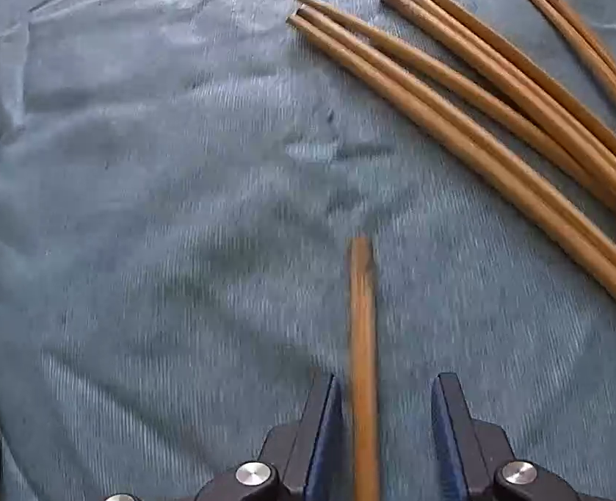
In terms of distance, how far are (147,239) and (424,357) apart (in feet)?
0.331

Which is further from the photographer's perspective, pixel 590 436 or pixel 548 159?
pixel 548 159

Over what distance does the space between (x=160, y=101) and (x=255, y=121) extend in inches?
1.86

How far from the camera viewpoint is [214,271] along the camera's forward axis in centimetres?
14.6

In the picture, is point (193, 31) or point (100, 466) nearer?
point (100, 466)

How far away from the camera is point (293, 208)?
0.499 ft

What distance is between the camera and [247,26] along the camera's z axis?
0.637 ft

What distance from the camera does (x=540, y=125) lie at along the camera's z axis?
152 millimetres

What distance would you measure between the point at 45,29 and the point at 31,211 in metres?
0.140

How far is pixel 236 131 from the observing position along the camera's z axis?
168 mm

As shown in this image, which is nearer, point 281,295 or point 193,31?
point 281,295

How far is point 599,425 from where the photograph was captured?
0.366 feet

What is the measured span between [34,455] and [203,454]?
0.067 metres

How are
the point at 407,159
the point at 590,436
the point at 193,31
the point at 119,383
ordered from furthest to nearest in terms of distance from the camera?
1. the point at 193,31
2. the point at 407,159
3. the point at 119,383
4. the point at 590,436

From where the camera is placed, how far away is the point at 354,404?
122 mm

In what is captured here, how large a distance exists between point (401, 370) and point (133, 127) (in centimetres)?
14.2

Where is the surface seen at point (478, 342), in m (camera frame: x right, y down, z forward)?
(0.051, 0.028, 0.128)

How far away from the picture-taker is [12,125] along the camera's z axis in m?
0.190

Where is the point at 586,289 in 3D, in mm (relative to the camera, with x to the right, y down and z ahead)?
(92, 12, 130)

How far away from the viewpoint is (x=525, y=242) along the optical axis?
13.9cm

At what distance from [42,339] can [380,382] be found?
12.0 cm

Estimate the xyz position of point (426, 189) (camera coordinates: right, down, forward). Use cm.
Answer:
(4.0, -2.1, 15.0)

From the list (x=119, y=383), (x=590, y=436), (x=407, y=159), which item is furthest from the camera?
(x=407, y=159)
